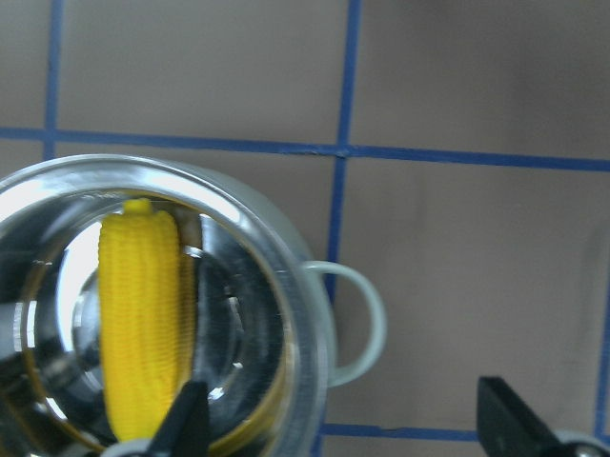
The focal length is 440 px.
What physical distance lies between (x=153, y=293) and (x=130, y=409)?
8.0cm

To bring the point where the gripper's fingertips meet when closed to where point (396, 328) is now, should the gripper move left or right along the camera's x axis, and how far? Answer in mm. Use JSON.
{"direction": "right", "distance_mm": 63}

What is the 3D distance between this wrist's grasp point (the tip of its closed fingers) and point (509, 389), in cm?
5.7

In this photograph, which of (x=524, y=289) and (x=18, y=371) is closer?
(x=18, y=371)

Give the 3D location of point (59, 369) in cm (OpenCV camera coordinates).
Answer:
(-18.6, 10.5, 33.2)

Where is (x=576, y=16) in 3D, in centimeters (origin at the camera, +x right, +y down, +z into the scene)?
(22.2, -17.6, 36.2)

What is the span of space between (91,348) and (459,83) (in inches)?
14.25

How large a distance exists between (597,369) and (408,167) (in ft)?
0.78

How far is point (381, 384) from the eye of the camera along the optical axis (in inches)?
14.77

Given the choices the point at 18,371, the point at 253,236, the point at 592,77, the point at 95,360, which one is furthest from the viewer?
the point at 592,77

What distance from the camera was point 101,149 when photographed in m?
0.36

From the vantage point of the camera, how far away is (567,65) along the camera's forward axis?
364mm

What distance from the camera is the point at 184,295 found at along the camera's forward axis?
12.69 inches

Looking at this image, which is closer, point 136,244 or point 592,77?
point 136,244

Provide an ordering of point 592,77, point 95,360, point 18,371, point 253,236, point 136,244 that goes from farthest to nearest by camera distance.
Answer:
point 592,77
point 95,360
point 18,371
point 136,244
point 253,236

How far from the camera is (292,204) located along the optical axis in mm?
368

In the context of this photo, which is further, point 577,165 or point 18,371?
point 577,165

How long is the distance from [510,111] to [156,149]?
0.29 m

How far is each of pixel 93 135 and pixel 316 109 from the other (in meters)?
0.18

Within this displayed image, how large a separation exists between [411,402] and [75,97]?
379 mm

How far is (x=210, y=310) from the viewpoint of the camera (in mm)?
338

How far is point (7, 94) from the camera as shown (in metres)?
0.36

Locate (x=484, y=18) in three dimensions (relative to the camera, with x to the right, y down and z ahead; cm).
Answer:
(14.6, -17.4, 36.2)

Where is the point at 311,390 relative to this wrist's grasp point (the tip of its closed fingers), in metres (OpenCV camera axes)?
(-0.010, 0.030, 0.080)

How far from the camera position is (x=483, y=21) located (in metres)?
0.36

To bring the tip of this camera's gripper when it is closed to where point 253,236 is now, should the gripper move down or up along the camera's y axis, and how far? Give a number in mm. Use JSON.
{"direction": "up", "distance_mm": 54}

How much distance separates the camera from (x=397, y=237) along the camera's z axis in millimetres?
370
